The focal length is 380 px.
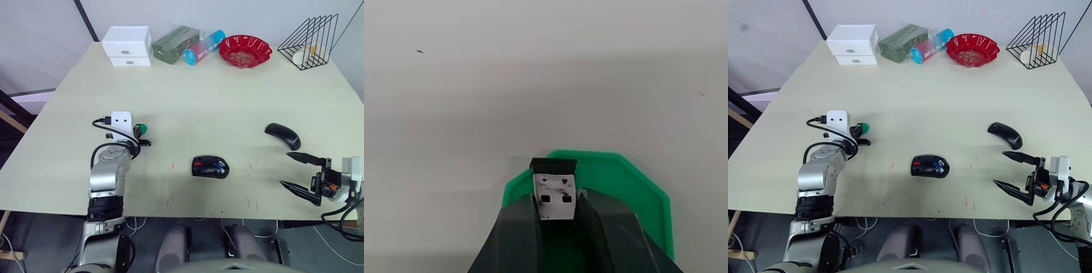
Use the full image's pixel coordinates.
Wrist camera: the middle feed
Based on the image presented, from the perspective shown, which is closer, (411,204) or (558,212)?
(558,212)

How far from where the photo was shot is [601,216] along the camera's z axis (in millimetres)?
76

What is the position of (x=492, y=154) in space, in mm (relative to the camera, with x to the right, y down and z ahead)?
(-19, 6, 134)

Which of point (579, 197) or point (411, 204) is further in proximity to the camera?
point (411, 204)

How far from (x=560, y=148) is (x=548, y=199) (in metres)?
0.042

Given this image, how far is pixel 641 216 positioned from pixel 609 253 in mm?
43

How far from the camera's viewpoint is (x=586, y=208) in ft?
0.284

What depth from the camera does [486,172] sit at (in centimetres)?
12.9

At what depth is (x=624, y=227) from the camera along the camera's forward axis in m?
0.073

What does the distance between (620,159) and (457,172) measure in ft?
0.179

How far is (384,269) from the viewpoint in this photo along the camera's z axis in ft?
0.363

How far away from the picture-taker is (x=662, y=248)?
10.1 cm

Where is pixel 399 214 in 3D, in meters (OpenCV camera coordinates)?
(-0.048, 0.026, 0.122)

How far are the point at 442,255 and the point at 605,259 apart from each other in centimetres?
6.2

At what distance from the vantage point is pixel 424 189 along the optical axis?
12.7 cm

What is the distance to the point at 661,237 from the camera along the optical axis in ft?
0.337
